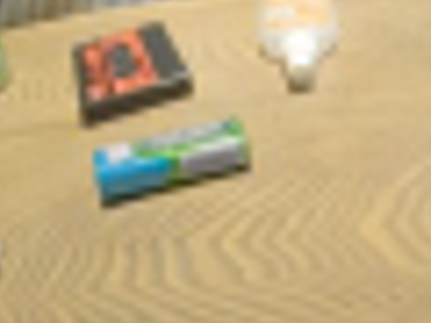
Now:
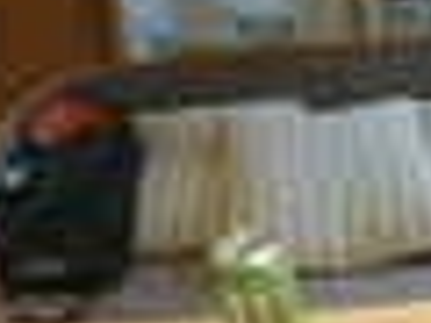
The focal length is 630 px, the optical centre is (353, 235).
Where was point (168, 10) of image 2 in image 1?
out of view
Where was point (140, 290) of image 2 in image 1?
out of view
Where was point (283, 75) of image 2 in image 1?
out of view
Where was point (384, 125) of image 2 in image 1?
out of view
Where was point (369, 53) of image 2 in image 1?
out of view
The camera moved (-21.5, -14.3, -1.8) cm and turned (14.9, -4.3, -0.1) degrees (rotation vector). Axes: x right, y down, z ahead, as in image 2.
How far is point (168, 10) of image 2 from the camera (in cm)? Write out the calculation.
In image 1: out of view, so can't triangulate
Estimated depth: about 274.9 cm
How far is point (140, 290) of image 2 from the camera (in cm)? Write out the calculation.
In image 1: out of view, so can't triangulate
Estimated depth: about 113.7 cm
